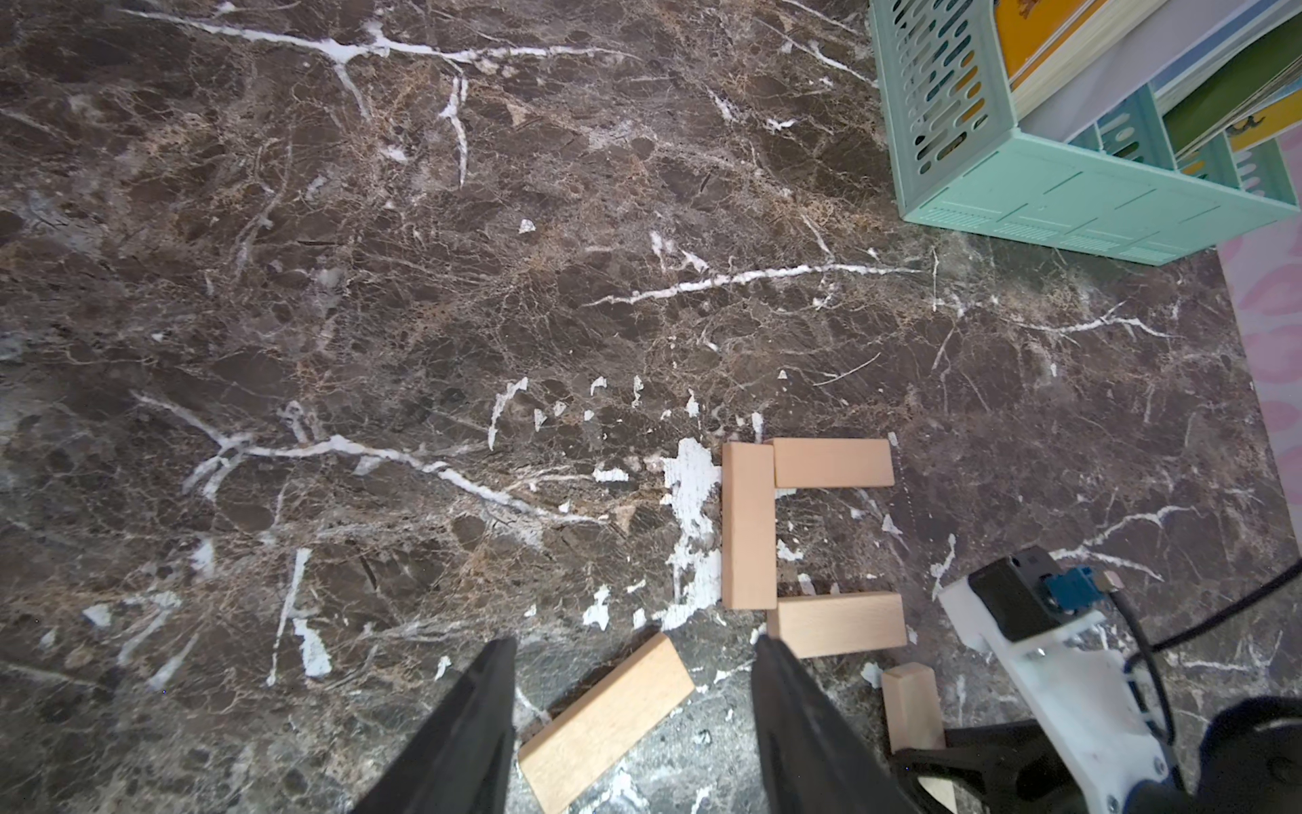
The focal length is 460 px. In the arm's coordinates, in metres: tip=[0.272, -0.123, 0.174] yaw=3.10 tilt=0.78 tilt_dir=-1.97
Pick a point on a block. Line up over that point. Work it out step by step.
Block: pixel (590, 736)
Where the gripper would land: (540, 584)
Error right in the picture ≈ 0.027 m
Error up in the picture ≈ -0.066 m
Picture right, in the arm's axes = (cos(yaw), sin(yaw)) = (cos(3.10), sin(3.10)) = (-0.999, 0.042)
Picture up, in the arm's axes = (-sin(yaw), cos(yaw)) = (-0.042, -0.999)
Move = error right · picture right + error up · picture up = 0.027 · (-0.999, 0.042) + (-0.066) · (-0.042, -0.999) = (-0.024, 0.067) m
Target = tip + move = (0.272, -0.123) + (-0.024, 0.067) = (0.248, -0.056) m
Length of the move = √((-0.024)² + 0.067²) = 0.071 m
Lined up to begin with (within 0.02 m)? 0.071 ≥ 0.02, so no
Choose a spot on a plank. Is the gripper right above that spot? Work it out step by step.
Plank: pixel (843, 623)
Where the gripper would land: (540, 584)
Error right in the picture ≈ 0.175 m
Error up in the picture ≈ -0.025 m
Picture right, in the arm's axes = (cos(yaw), sin(yaw)) = (cos(3.10), sin(3.10)) = (-0.999, 0.042)
Picture up, in the arm's axes = (-sin(yaw), cos(yaw)) = (-0.042, -0.999)
Move = error right · picture right + error up · picture up = 0.175 · (-0.999, 0.042) + (-0.025) · (-0.042, -0.999) = (-0.174, 0.032) m
Target = tip + move = (0.272, -0.123) + (-0.174, 0.032) = (0.098, -0.091) m
Length of the move = √((-0.174)² + 0.032²) = 0.177 m
Lined up (within 0.02 m)? 0.177 ≥ 0.02, so no
